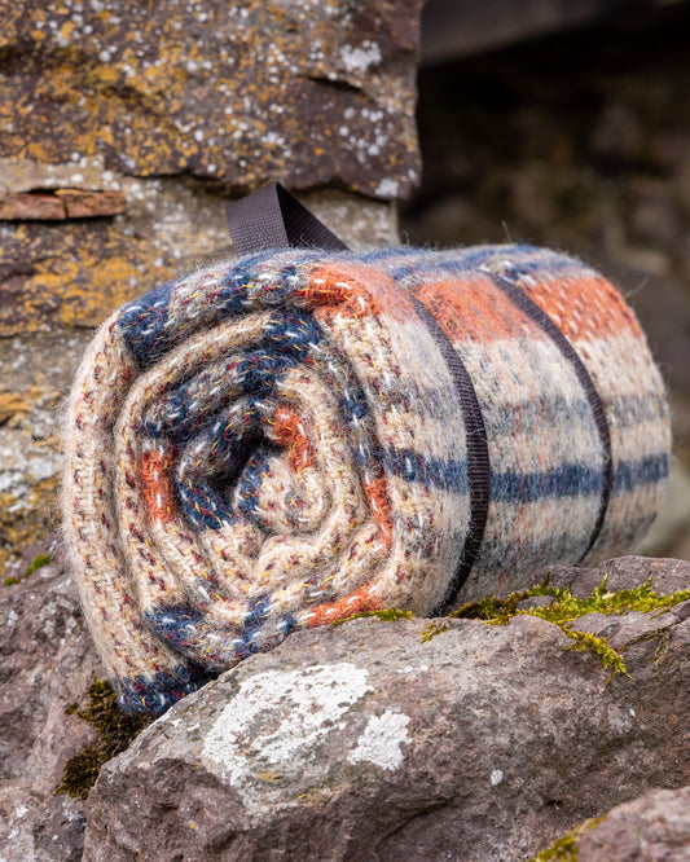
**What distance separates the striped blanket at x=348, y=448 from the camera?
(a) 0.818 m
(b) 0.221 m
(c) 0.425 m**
(a) 0.818 m

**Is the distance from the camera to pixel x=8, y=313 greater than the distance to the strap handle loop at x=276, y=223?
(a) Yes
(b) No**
(a) Yes

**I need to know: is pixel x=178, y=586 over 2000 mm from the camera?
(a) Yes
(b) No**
(b) No

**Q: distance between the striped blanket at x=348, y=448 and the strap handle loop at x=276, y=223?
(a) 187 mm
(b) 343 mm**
(a) 187 mm

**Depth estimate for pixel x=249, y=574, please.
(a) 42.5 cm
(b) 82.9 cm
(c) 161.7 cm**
(b) 82.9 cm

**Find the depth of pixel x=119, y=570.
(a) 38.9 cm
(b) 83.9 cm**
(b) 83.9 cm

